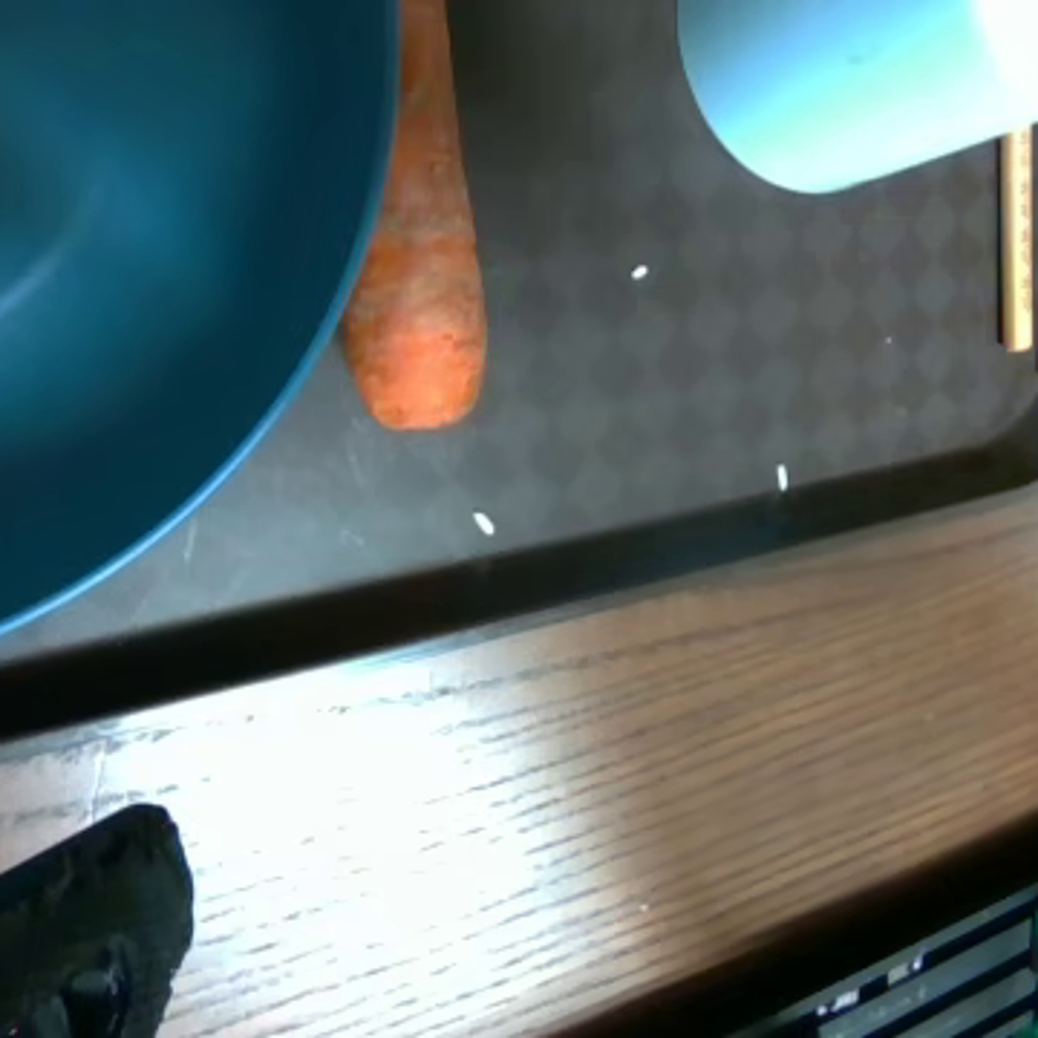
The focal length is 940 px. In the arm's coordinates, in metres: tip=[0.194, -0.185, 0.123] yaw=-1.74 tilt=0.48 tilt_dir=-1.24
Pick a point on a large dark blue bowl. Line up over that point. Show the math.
Large dark blue bowl: pixel (33, 191)
Going straight down, the gripper lands at: (374, 548)
Offset right in the picture ≈ -0.058 m
Offset up in the picture ≈ 0.073 m
Picture right, in the arm's axes = (cos(yaw), sin(yaw)) = (cos(-1.74), sin(-1.74)) = (-0.168, -0.986)
Picture up, in the arm's axes = (-sin(yaw), cos(yaw)) = (0.986, -0.168)
Move = offset right × picture right + offset up × picture up = -0.058 × (-0.168, -0.986) + 0.073 × (0.986, -0.168) = (0.082, 0.045) m
Goal = tip + move = (0.194, -0.185) + (0.082, 0.045) = (0.276, -0.140) m
Length of the move = √(0.082² + 0.045²) = 0.094 m
Lined up to begin with (within 0.02 m)? 0.094 ≥ 0.02, so no
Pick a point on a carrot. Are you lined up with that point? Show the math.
Carrot: pixel (419, 298)
Going straight down, the gripper lands at: (374, 548)
Offset right in the picture ≈ 0.006 m
Offset up in the picture ≈ 0.055 m
Picture right, in the arm's axes = (cos(yaw), sin(yaw)) = (cos(-1.74), sin(-1.74)) = (-0.168, -0.986)
Picture up, in the arm's axes = (-sin(yaw), cos(yaw)) = (0.986, -0.168)
Move = offset right × picture right + offset up × picture up = 0.006 × (-0.168, -0.986) + 0.055 × (0.986, -0.168) = (0.053, -0.015) m
Goal = tip + move = (0.194, -0.185) + (0.053, -0.015) = (0.247, -0.200) m
Length of the move = √(0.053² + (-0.015)²) = 0.055 m
Lined up (within 0.02 m)? 0.055 ≥ 0.02, so no
